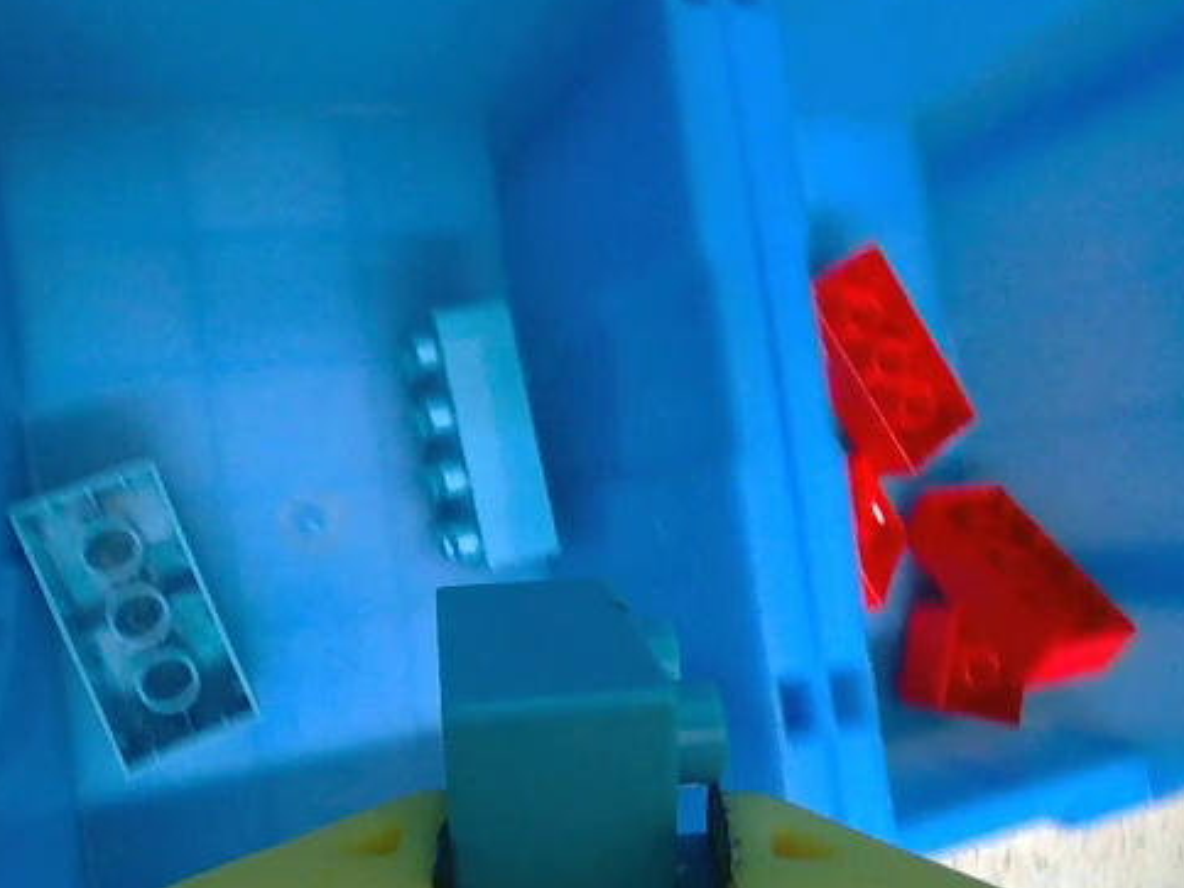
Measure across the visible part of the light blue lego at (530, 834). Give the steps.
True size ~ 1.9 cm
Edge pixels: (449, 839), (674, 827)
Apparent size = sqrt((674 - 449)**2 + (839 - 827)**2) = 225 px
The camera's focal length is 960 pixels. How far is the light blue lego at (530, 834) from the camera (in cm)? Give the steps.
Depth = focal length * true size / apparent size = 960 * 1.9 / 225 = 8.1 cm
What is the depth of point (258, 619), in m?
0.242
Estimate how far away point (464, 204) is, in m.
0.265
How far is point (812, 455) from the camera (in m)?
0.175
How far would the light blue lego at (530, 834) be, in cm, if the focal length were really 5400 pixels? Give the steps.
Depth = focal length * true size / apparent size = 5400 * 1.9 / 225 = 45.6 cm
